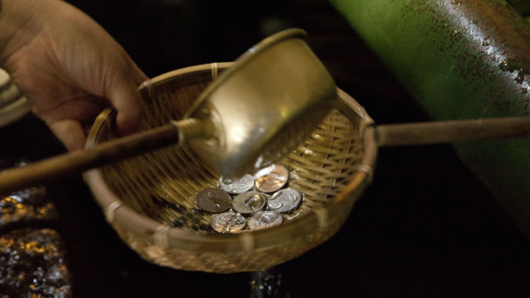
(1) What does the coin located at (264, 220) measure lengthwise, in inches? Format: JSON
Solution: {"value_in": 0.9}
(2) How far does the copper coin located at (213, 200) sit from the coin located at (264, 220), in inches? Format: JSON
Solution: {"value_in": 1.6}
